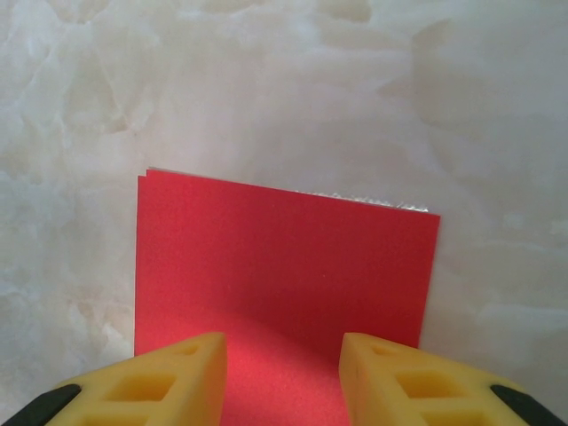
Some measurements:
- tip-to-red paper at (285, 271) offset: 0 millimeters left, then 16 millimeters up, then 13 millimeters forward
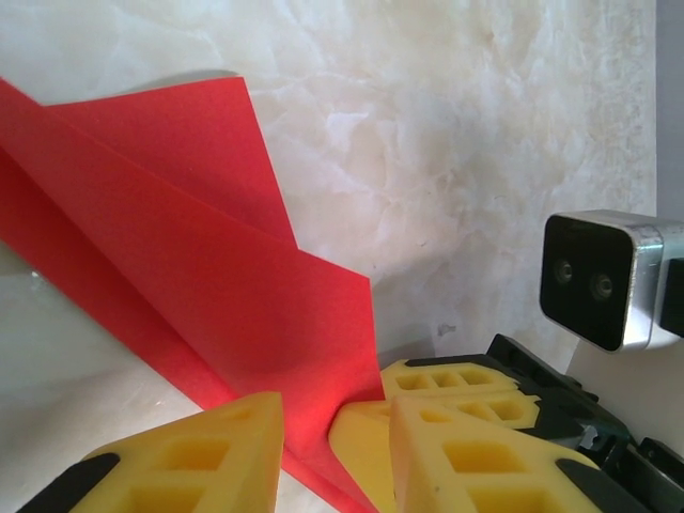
- tip-to-layered red paper at (141, 200) offset: 48 millimeters left, then 41 millimeters up, then 27 millimeters forward
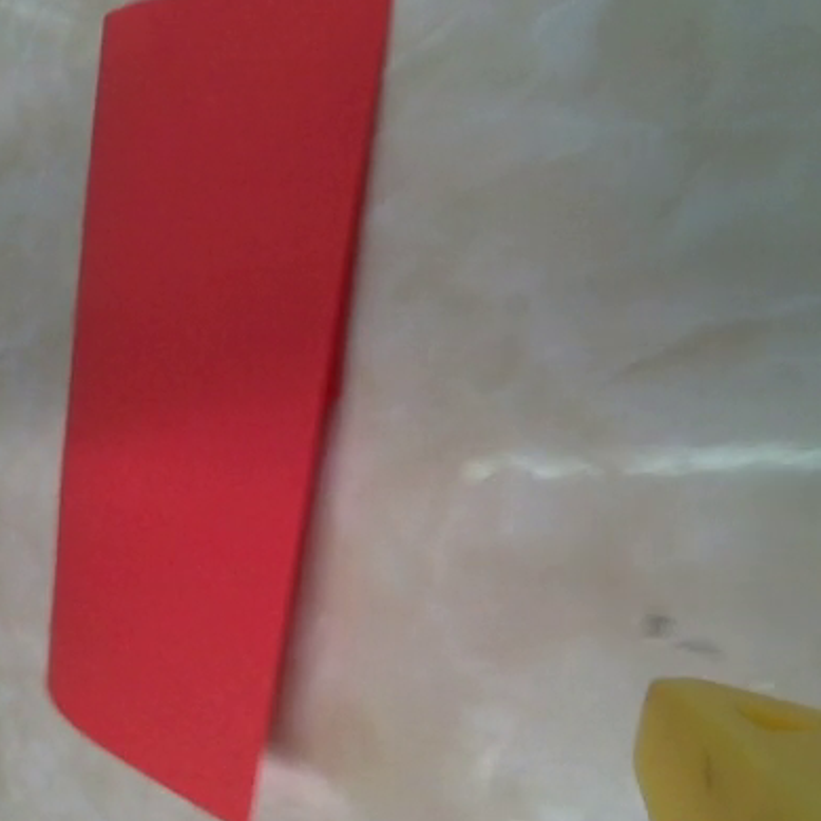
- tip-to-red paper at (239, 89) offset: 13 millimeters left, then 54 millimeters up, then 145 millimeters forward
